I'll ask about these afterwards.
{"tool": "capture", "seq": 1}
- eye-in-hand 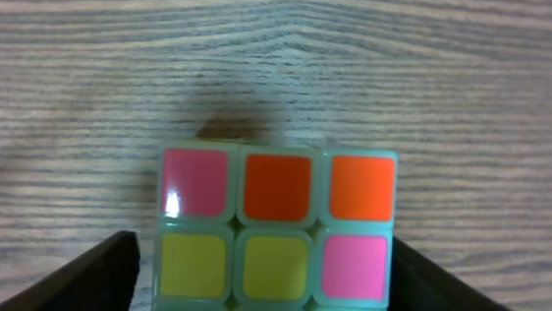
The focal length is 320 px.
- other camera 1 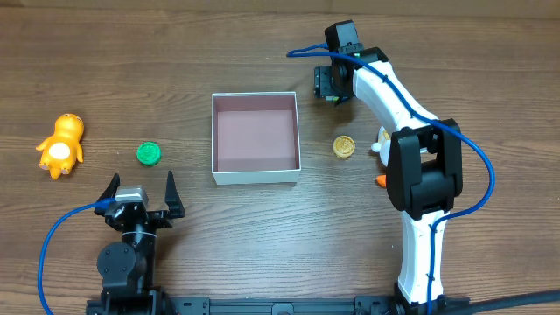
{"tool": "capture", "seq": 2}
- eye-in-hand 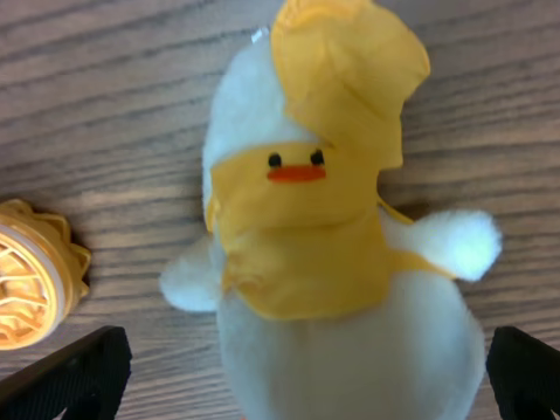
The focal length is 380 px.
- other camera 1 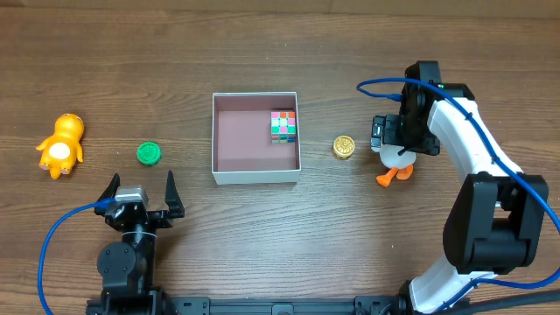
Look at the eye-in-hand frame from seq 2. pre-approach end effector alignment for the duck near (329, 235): right: 0.6 cm / up: 3.0 cm
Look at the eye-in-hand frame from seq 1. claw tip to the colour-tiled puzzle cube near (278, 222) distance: 2.8 cm
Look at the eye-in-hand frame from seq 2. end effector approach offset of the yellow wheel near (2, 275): 3.3 cm
